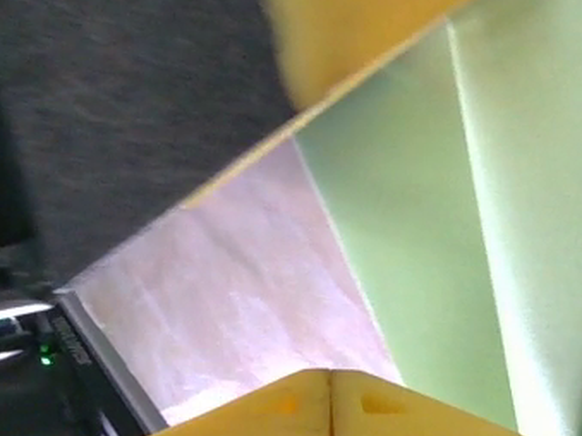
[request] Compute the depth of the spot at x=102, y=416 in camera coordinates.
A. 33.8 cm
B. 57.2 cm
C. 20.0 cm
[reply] A
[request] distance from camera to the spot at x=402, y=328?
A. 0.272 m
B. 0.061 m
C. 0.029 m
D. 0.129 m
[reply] D
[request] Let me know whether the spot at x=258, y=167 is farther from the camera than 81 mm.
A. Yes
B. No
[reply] A
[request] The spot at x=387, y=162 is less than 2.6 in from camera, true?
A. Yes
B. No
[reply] B
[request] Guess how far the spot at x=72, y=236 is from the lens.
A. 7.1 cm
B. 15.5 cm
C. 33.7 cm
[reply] A
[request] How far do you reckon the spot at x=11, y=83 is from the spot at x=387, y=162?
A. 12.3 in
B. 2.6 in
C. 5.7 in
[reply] B
